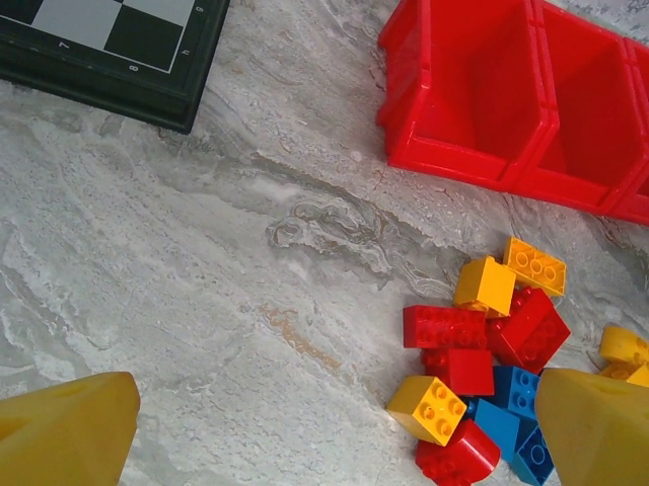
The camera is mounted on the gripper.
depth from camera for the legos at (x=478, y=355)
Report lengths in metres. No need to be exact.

approx. 0.29 m

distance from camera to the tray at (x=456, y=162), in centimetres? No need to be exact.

approx. 33 cm

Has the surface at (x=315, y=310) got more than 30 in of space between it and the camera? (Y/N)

N

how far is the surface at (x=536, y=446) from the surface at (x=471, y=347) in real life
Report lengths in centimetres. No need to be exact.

approx. 9 cm

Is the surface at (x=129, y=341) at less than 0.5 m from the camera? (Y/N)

Y

